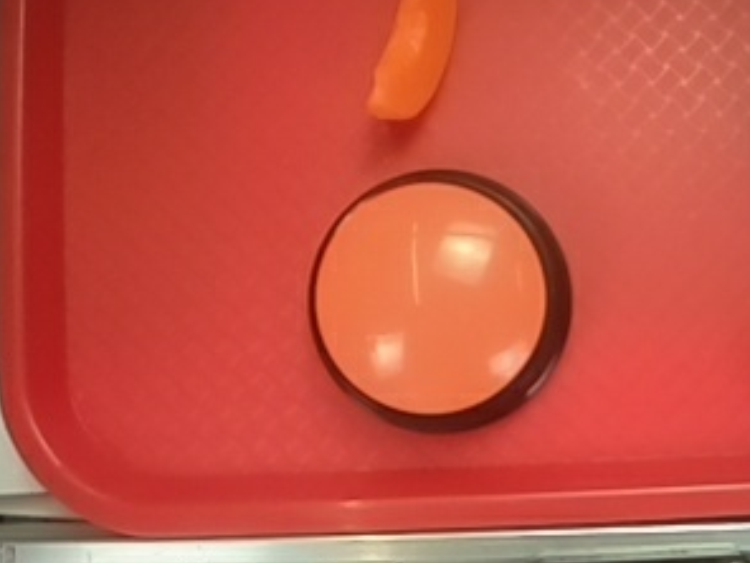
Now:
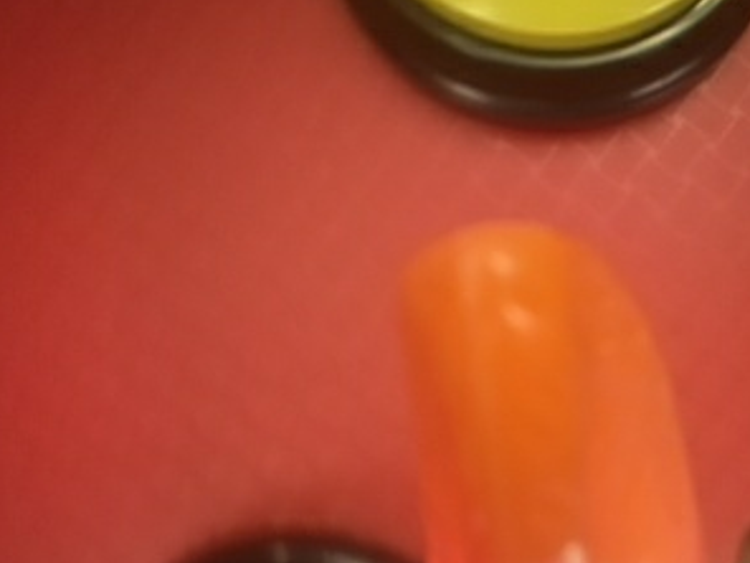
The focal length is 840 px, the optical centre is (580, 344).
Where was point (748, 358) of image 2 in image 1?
[722, 103]
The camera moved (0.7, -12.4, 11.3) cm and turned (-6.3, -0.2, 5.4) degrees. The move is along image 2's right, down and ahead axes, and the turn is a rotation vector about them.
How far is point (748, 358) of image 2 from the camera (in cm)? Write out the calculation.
Same point in image 1: (722, 103)
Lens distortion: small
Corrected for the turn = (722, 103) rotated by (6.3, 0.2, -5.4) degrees = (702, -14)
Parallax in y = -14 - 358 = -372 px
Pixels from centre = -14 - 344 = -358 px
Depth = (focal length × move down - pixels from centre × move ahead) / parallax = (840 × (-12.4) - (-358) × 11.3) / (-372) = (-10416 - (-4045.4)) / (-372) = -6370.6 / (-372) = 17.1 cm
